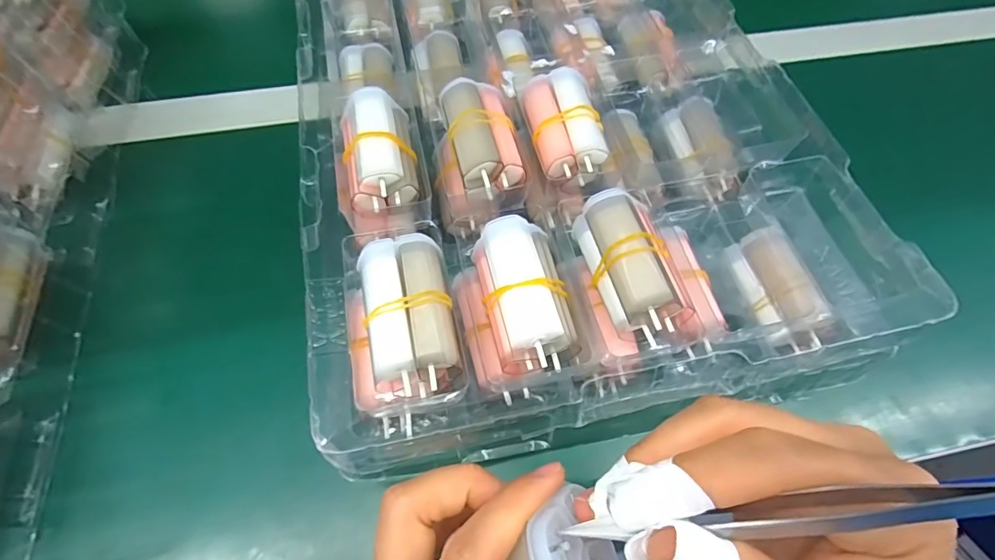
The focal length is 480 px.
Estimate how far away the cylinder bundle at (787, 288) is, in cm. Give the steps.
Edge pixels: (745, 235), (814, 349)
True size ≈ 7.3 cm
Apparent size = sqrt((814 - 745)^2 + (349 - 235)^2) = 133 px
Distance from the camera = focal length * true size / apparent size = 480 * 7.3 / 133 = 26.3 cm
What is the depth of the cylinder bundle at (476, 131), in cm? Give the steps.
Edge pixels: (462, 77), (490, 199)
True size ≈ 6.9 cm
Apparent size = sqrt((490 - 462)^2 + (199 - 77)^2) = 125 px
Distance from the camera = focal length * true size / apparent size = 480 * 6.9 / 125 = 26.5 cm
